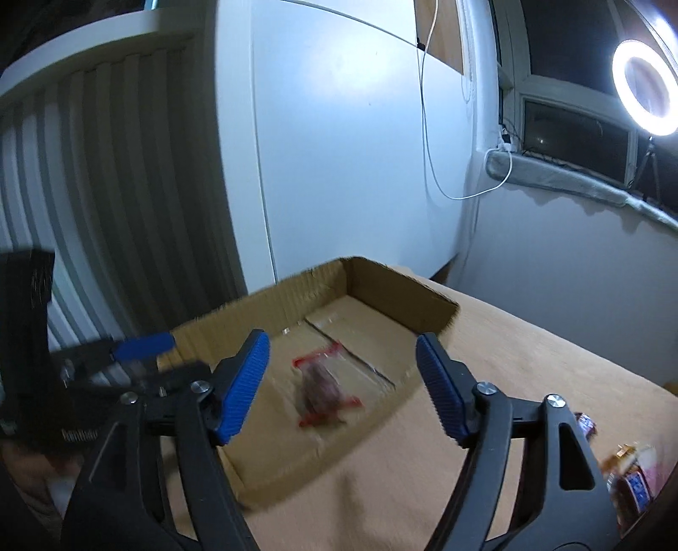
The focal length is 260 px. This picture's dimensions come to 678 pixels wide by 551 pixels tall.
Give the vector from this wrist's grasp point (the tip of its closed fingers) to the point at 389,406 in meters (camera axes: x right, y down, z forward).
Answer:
(0.036, 0.069, 0.048)

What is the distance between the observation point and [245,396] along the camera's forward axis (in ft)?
0.276

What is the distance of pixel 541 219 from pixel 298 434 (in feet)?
2.351

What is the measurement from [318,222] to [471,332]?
234 millimetres

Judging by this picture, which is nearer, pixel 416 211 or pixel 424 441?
pixel 424 441

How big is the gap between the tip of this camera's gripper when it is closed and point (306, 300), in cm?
19.0

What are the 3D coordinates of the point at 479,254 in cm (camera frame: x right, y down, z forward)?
(42.3, -4.0, 71.2)

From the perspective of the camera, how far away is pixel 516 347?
253 millimetres

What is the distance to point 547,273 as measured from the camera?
557 millimetres

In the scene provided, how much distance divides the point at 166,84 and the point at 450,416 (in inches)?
15.80

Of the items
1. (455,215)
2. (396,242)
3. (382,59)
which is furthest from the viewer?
(455,215)

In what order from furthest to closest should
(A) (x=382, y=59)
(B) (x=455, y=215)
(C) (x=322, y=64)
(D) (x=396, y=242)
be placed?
(B) (x=455, y=215), (D) (x=396, y=242), (A) (x=382, y=59), (C) (x=322, y=64)

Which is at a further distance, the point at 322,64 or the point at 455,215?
the point at 455,215

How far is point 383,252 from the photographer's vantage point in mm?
448

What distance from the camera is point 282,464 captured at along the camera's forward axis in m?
0.160

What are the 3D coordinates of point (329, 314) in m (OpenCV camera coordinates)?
(-0.013, 0.058, 0.322)

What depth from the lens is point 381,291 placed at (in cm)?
31.8

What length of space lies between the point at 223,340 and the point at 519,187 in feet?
2.394

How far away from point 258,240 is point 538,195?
26.52 inches

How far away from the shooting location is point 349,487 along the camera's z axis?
0.145 metres

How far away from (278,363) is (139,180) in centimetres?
28.1

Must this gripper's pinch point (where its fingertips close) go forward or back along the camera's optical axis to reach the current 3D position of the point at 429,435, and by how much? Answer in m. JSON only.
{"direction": "forward", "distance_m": 0.051}

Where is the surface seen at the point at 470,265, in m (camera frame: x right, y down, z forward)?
(0.408, -0.010, 0.748)

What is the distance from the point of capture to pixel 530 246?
1.896 ft

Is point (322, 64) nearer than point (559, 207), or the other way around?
point (322, 64)

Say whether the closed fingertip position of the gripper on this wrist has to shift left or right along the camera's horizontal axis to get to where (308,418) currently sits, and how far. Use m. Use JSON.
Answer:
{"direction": "left", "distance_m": 0.028}

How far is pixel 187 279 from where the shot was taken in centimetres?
33.5
